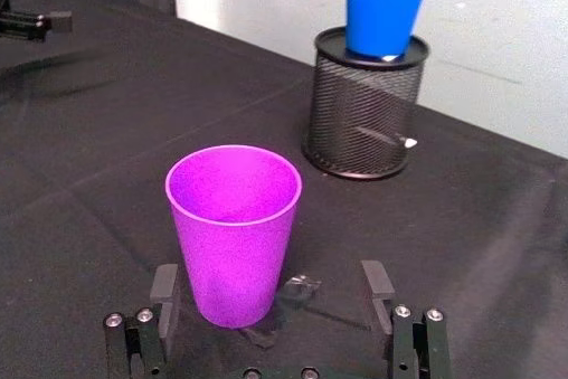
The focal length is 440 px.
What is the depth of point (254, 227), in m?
0.184
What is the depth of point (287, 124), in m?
0.425
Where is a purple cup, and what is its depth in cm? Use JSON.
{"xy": [234, 195], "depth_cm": 25.3}
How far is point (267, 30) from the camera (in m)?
0.992
